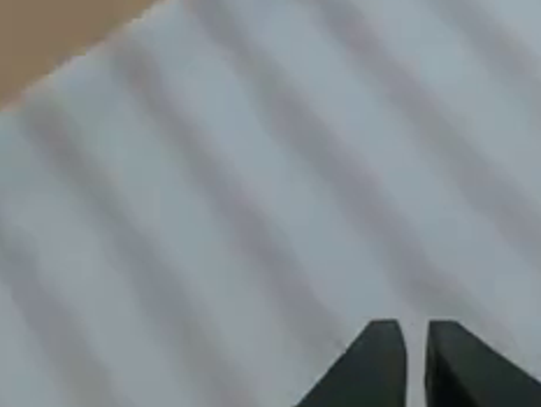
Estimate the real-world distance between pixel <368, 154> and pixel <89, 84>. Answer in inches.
3.9 inches
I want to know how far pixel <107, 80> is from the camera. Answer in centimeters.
26.3 centimeters
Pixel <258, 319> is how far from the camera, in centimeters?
22.4 centimeters
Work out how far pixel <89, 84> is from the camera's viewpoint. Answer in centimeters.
26.4 centimeters
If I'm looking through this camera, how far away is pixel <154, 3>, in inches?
10.6 inches
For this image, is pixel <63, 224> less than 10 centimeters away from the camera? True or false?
False
